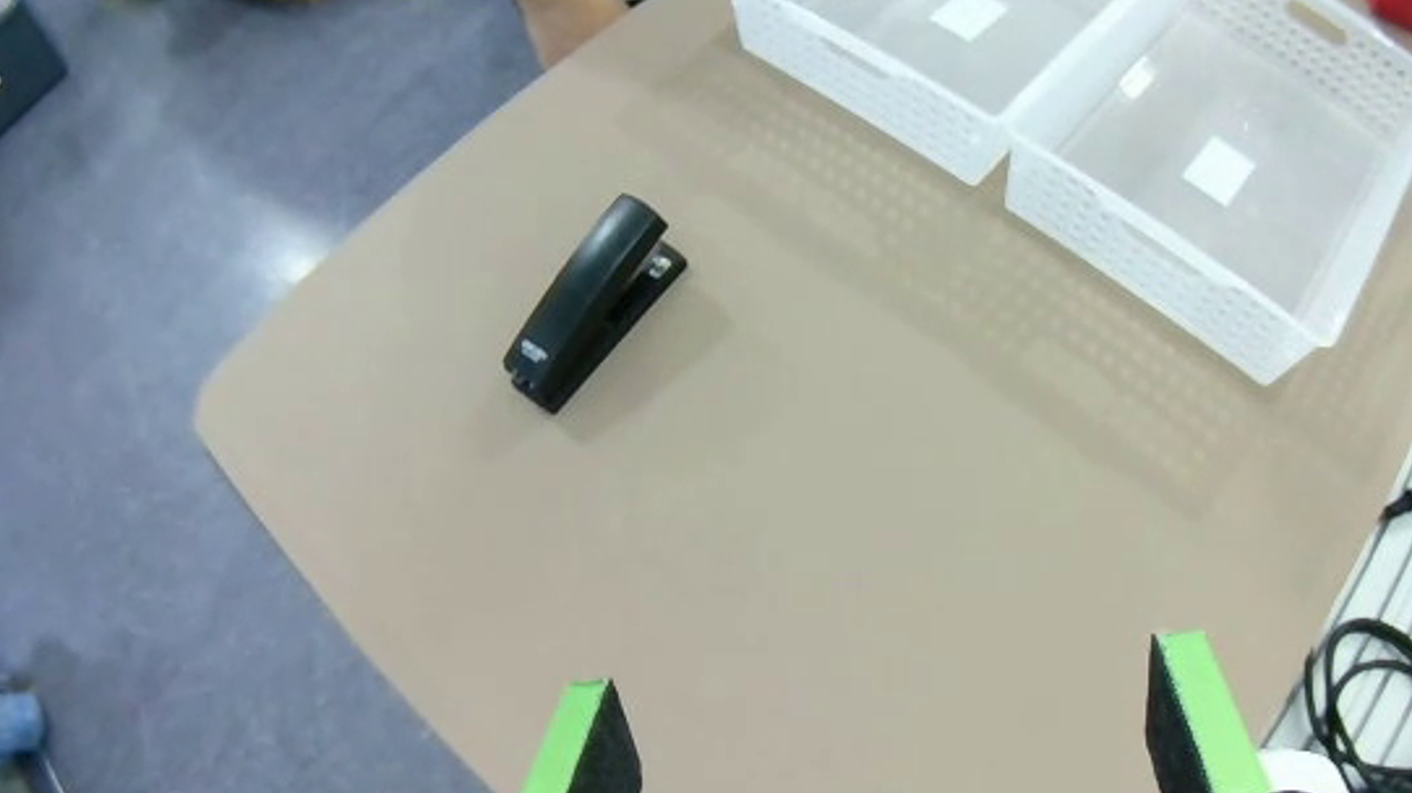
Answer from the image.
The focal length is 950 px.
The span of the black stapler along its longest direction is 11.7 cm.
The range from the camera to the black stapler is 48.7 cm.
